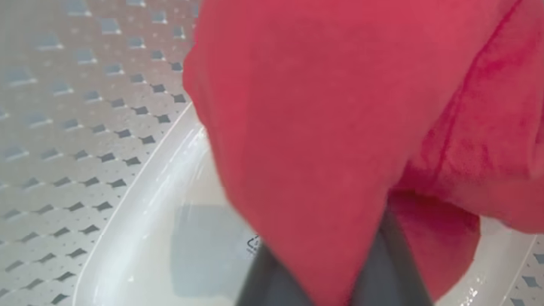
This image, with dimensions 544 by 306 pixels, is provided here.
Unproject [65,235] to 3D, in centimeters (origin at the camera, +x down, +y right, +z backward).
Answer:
(3.7, -9.3, -19.1)

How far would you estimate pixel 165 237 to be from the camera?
213mm

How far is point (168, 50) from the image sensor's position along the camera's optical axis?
0.526 ft

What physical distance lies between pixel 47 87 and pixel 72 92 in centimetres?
1.0

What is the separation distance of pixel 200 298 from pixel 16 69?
145 mm

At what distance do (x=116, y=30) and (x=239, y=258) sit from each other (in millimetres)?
129

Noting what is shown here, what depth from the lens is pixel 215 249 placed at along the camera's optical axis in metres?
0.21

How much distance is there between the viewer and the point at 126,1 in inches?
4.98

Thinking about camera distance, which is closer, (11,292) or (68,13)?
(68,13)

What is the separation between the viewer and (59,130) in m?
0.15

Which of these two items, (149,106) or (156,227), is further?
(156,227)

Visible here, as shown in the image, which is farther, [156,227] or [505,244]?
[156,227]

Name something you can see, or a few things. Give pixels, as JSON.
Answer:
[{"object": "crumpled red fabric garment", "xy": [351, 38]}]

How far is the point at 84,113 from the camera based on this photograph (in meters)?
0.15

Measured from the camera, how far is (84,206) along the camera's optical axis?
0.19 meters

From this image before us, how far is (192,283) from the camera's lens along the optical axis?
21.4 centimetres

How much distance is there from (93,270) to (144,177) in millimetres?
54

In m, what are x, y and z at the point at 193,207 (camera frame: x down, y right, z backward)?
(0.028, -0.040, -0.210)
